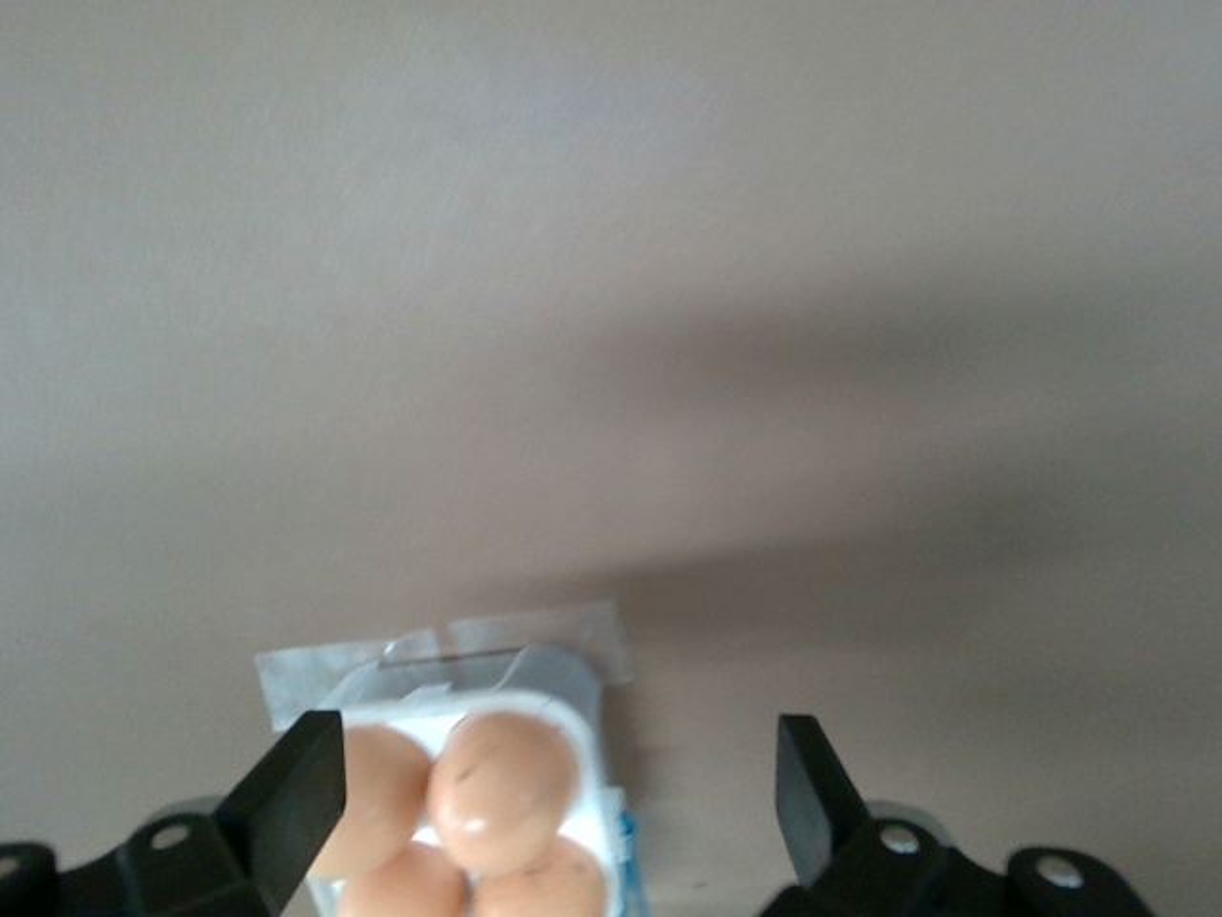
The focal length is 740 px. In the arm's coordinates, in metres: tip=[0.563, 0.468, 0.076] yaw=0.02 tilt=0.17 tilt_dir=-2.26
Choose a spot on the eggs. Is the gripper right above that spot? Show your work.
Eggs: at (503, 778)
Spot straight below the gripper: (606, 586)
Error right in the picture ≈ -0.025 m
Error up in the picture ≈ -0.040 m
Picture right, in the arm's axes = (cos(yaw), sin(yaw)) = (cos(0.02), sin(0.02)) = (1.000, 0.020)
Picture up, in the arm's axes = (-sin(yaw), cos(yaw)) = (-0.020, 1.000)
Move = error right × picture right + error up × picture up = -0.025 × (1.000, 0.020) + (-0.040) × (-0.020, 1.000) = (-0.024, -0.041) m
Goal = tip + move = (0.563, 0.468) + (-0.024, -0.041) = (0.539, 0.427) m
Distance to move = √((-0.024)² + (-0.041)²) = 0.048 m
Lined up (within 0.02 m)? 0.048 ≥ 0.02, so no
